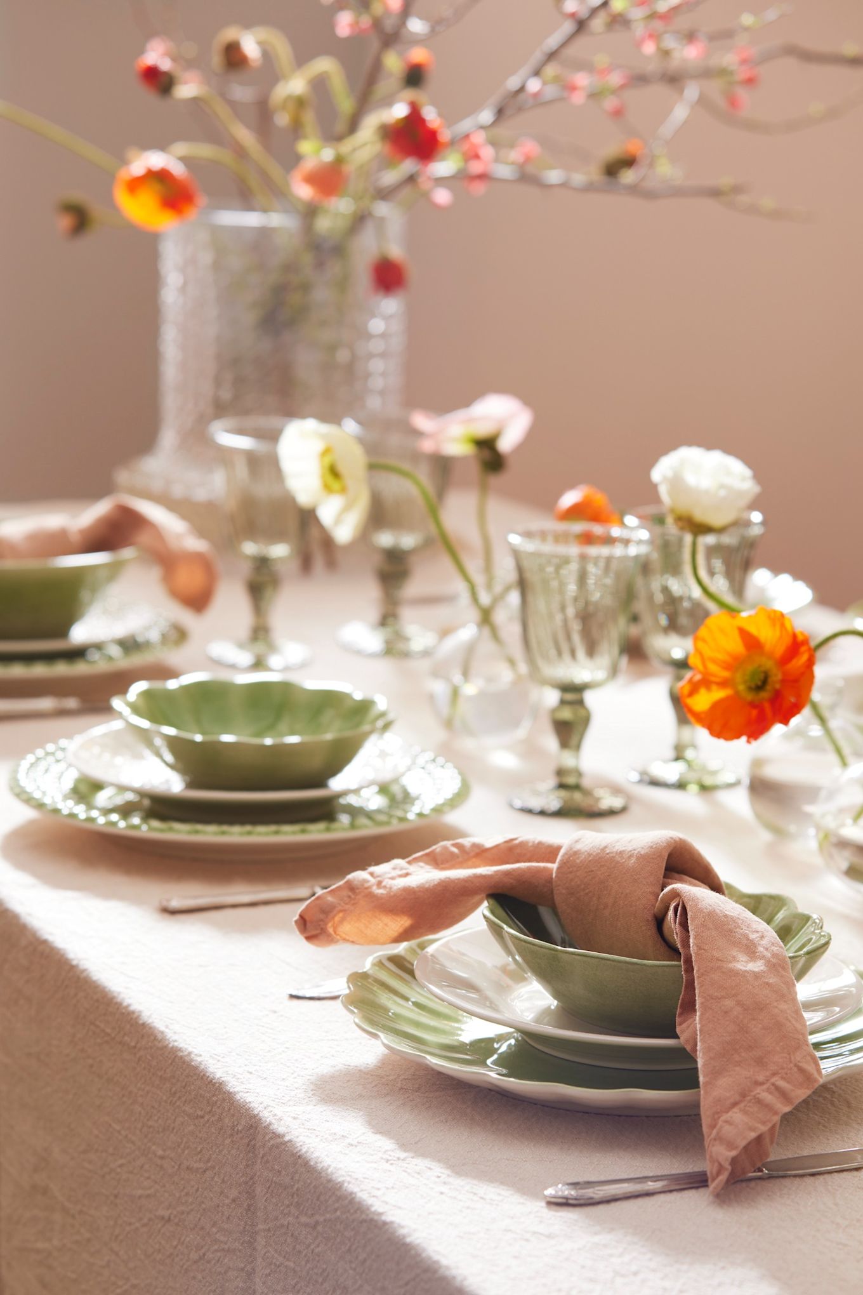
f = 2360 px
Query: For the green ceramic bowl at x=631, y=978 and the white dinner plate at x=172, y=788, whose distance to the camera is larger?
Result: the white dinner plate
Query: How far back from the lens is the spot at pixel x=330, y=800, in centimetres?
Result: 147.5 centimetres
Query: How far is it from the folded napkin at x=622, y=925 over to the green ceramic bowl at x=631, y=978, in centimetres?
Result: 3.2 centimetres
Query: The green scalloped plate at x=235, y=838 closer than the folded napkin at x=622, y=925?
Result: no
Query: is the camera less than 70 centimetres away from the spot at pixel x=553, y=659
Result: no
